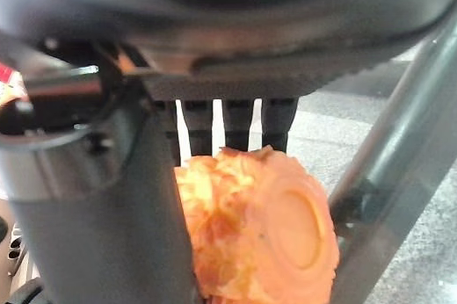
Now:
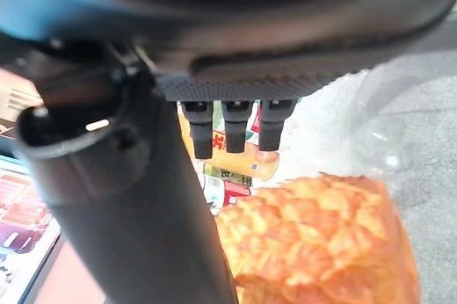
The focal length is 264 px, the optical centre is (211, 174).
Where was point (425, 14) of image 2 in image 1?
on the gripper
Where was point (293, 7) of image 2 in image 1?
on the gripper
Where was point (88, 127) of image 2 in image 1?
moved
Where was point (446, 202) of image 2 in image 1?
hidden
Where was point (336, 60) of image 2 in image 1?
on the gripper
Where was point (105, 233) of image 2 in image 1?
on the gripper
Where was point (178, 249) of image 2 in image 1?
on the gripper
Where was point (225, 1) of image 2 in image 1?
on the gripper
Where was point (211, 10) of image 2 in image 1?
on the gripper
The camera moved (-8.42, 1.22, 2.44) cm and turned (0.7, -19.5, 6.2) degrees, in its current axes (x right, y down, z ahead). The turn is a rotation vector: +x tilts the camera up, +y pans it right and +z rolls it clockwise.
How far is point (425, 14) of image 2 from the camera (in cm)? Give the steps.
In image 1: it moves with the camera, so can't triangulate
Estimated depth ≈ 4.7 cm
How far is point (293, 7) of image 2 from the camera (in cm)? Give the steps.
In image 1: it moves with the camera, so can't triangulate
Estimated depth ≈ 4.4 cm
